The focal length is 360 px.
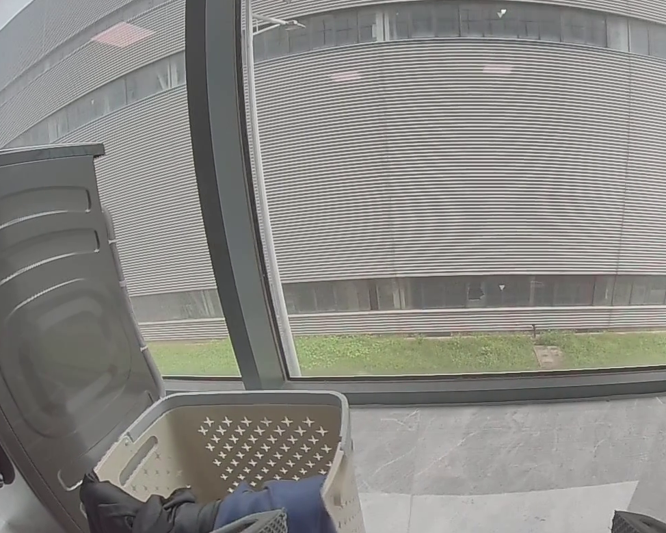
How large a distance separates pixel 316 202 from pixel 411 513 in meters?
0.84

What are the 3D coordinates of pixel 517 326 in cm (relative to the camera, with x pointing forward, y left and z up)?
(96.8, -55.4, -17.3)

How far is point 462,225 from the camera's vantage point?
949mm

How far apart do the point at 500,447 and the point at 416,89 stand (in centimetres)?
97.0

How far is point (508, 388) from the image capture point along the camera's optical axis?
939 mm

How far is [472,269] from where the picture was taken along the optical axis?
969 mm

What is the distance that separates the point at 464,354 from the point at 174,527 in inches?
36.15

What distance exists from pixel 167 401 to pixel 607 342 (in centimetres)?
120.9

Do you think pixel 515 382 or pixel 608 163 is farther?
pixel 515 382

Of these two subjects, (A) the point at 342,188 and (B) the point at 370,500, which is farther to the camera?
(A) the point at 342,188

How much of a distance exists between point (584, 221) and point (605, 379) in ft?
1.71

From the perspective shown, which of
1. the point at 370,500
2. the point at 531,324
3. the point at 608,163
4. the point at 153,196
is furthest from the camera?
the point at 153,196

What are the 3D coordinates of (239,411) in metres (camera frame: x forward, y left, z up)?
(0.608, 0.174, -0.247)

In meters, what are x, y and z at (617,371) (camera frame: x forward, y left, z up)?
(0.883, -0.920, -0.323)

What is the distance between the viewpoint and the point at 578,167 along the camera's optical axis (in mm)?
817

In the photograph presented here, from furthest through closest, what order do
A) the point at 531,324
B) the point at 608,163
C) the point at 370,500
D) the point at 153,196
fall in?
the point at 153,196, the point at 531,324, the point at 608,163, the point at 370,500

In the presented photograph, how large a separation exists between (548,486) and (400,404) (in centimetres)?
52.4

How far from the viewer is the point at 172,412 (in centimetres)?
62.0

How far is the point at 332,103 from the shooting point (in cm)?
96.8

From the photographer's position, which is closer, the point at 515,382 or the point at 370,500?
the point at 370,500

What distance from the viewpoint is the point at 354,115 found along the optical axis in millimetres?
960

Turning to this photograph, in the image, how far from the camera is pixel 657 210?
765 millimetres

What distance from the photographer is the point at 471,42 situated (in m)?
0.83
